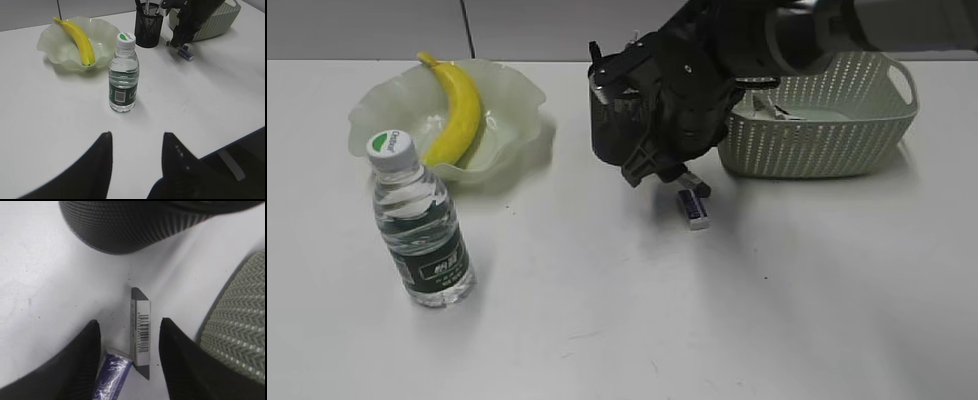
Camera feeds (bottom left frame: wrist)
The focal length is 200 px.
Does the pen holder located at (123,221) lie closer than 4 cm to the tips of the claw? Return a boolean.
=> False
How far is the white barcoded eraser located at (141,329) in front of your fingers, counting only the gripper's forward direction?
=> 1.9 cm
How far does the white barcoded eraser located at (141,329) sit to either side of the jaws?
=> Right 0.7 cm
